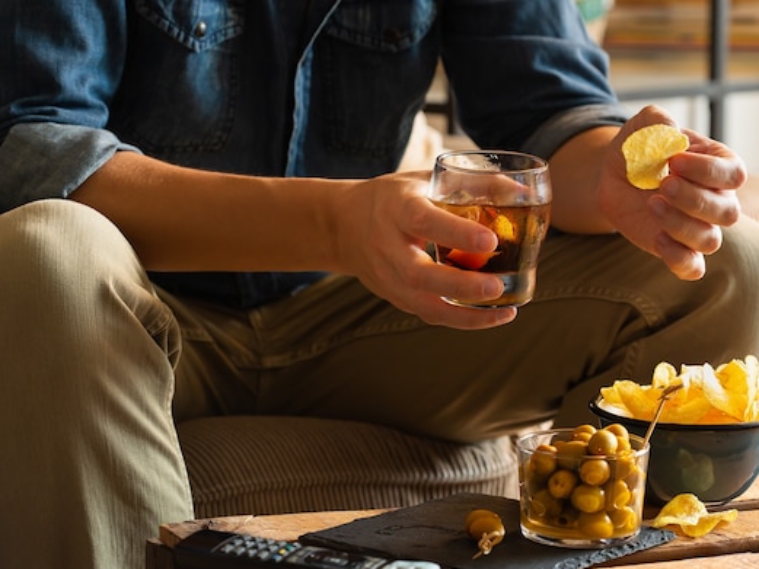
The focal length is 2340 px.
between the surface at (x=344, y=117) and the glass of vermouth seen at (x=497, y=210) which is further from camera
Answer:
surface at (x=344, y=117)
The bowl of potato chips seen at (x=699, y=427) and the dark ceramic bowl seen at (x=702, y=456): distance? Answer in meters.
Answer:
0.02
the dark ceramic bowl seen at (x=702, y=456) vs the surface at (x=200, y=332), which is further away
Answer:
surface at (x=200, y=332)
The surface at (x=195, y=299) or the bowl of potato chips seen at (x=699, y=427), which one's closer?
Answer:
bowl of potato chips seen at (x=699, y=427)
